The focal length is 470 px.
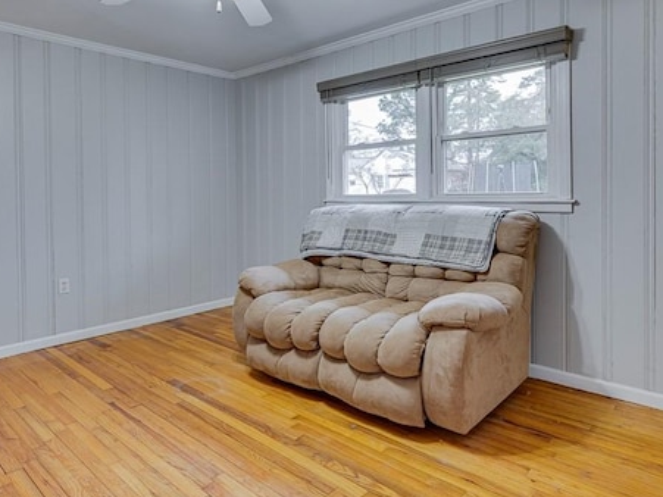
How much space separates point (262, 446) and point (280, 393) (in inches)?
21.9

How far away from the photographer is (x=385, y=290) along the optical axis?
2.95 meters

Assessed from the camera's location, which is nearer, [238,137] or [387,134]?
[387,134]

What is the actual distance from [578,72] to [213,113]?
3.05m

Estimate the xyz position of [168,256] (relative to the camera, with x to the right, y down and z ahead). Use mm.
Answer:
(-1444, 68, 4139)

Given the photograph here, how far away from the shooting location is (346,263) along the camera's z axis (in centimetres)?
320

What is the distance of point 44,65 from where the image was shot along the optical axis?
3.29 metres

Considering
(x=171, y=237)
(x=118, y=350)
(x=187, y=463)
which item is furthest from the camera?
(x=171, y=237)

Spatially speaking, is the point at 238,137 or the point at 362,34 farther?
the point at 238,137

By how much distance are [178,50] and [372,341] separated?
2.90 m

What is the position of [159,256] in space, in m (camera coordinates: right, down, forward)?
(-1.50, 0.07, 4.08)

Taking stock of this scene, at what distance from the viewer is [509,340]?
2.41m

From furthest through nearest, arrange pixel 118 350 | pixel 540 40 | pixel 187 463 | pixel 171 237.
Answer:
1. pixel 171 237
2. pixel 118 350
3. pixel 540 40
4. pixel 187 463

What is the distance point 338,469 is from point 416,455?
34 centimetres

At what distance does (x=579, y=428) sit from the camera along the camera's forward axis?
2.24 m

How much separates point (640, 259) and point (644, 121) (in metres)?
0.70

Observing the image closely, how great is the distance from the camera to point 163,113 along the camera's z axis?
3998 millimetres

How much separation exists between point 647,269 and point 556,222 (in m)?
0.49

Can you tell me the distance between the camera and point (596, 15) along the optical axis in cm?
249

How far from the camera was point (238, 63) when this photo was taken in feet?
13.6

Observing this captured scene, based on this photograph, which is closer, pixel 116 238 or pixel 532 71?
pixel 532 71

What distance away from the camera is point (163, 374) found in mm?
2909

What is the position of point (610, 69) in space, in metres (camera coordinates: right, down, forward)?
(1.45, -0.93, 2.47)
